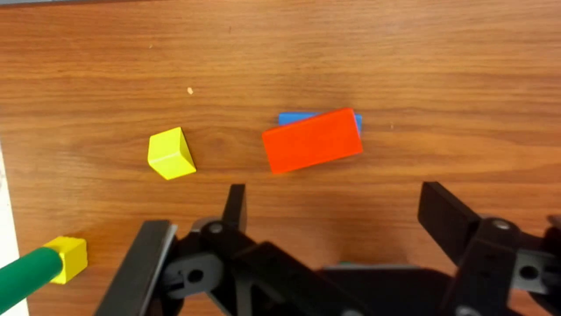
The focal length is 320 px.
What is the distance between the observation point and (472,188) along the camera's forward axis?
26.3cm

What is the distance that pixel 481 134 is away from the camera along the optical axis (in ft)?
0.835

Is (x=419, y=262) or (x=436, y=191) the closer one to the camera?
(x=436, y=191)

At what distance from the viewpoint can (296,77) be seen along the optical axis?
264mm

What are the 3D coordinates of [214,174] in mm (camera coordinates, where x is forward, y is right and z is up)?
(287, -59, -13)

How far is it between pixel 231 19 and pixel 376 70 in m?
0.125

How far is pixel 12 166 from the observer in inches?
12.21

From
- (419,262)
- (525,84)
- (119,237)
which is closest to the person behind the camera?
(525,84)

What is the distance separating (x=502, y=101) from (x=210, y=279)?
25.5 cm

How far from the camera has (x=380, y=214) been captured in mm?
276

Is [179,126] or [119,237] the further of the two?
[119,237]

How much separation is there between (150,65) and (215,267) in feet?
0.741

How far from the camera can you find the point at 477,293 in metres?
0.073

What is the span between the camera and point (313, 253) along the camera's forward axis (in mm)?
290

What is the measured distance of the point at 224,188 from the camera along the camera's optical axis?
28.8 centimetres

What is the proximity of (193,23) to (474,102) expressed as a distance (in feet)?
0.768

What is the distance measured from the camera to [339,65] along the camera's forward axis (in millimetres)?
258

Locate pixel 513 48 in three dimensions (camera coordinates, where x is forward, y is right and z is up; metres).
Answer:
(0.241, 0.174, 0.083)

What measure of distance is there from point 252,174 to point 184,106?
0.272 ft

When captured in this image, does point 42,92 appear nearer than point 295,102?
No

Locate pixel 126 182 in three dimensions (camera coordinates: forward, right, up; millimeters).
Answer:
(298, -144, -22)

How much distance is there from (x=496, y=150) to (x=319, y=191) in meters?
0.144

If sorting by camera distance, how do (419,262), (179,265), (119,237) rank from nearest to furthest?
(179,265) → (419,262) → (119,237)
